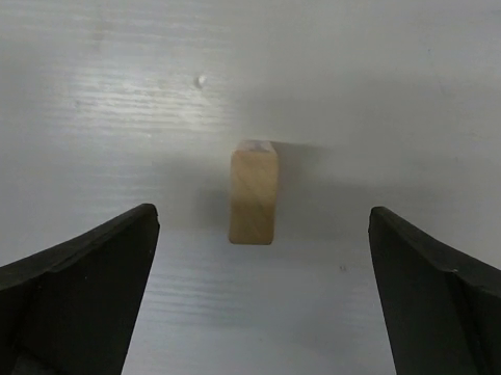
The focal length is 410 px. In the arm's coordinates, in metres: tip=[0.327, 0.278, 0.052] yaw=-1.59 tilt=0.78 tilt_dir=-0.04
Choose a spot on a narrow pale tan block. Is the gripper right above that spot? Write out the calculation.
Narrow pale tan block: pixel (255, 168)
Spot straight below the gripper: (261, 215)
Gap right in the image ≈ -0.001 m
Gap up in the image ≈ 0.019 m
Image right, in the arm's axes = (cos(yaw), sin(yaw)) = (cos(-1.59), sin(-1.59)) = (-0.019, -1.000)
Image up, in the arm's axes = (-sin(yaw), cos(yaw)) = (1.000, -0.019)
Move = gap right × image right + gap up × image up = -0.001 × (-0.019, -1.000) + 0.019 × (1.000, -0.019) = (0.019, 0.001) m
Goal = tip + move = (0.327, 0.278) + (0.019, 0.001) = (0.346, 0.279) m
Distance to move = √(0.019² + 0.001²) = 0.019 m
Lined up (within 0.02 m)? 0.019 < 0.02, so yes
